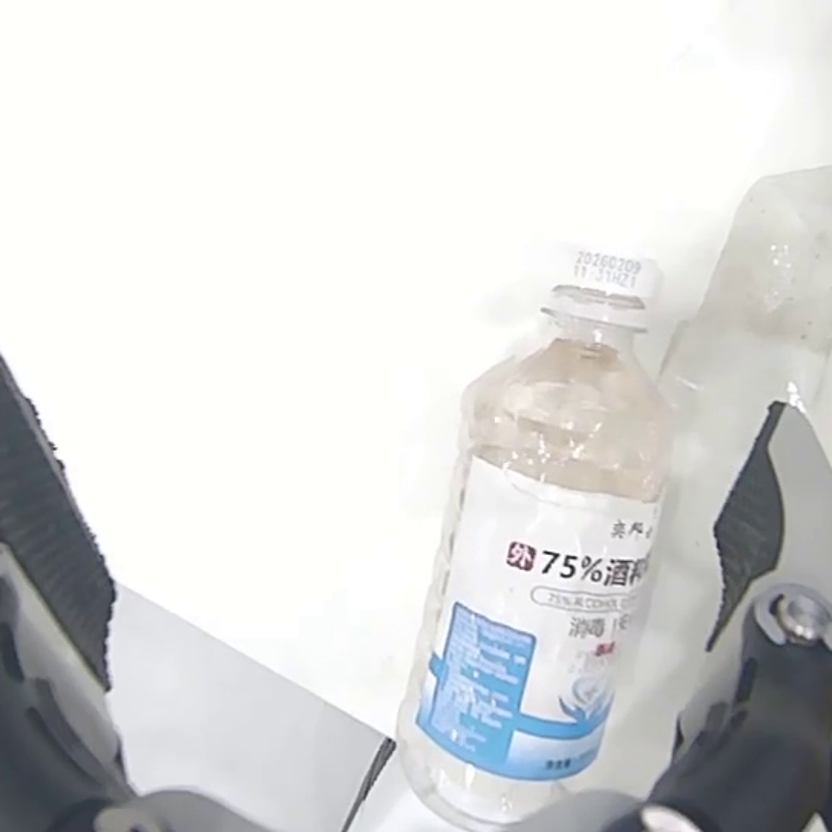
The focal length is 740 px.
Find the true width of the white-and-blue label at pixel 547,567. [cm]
Approximately 5.1 centimeters.
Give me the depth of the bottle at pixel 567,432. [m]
Estimated at 0.199 meters.
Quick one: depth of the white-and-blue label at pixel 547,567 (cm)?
20.2 centimeters.
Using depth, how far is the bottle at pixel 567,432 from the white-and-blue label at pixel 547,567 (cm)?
About 3.8 centimeters, straight-line.
